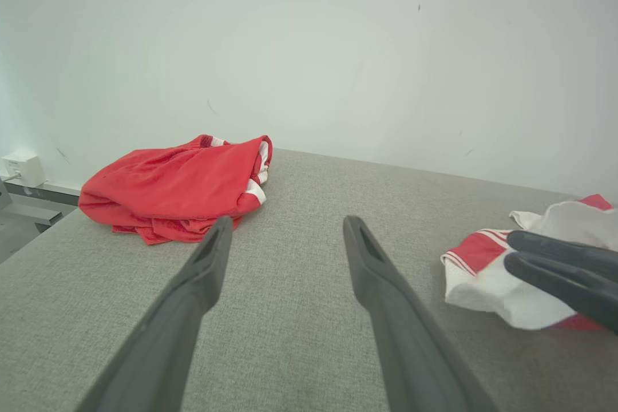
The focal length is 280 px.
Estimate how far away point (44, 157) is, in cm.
79.4
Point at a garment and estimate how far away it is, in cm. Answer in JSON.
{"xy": [483, 289], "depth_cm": 17.4}
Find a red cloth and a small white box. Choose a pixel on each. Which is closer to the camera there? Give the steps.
Red cloth: at (161, 193), depth: about 27.2 cm
Small white box: at (21, 162), depth: about 75.7 cm
Compare the depths: 27.2 < 75.7
Answer: red cloth
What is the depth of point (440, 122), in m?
0.57
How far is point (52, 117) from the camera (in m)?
0.72
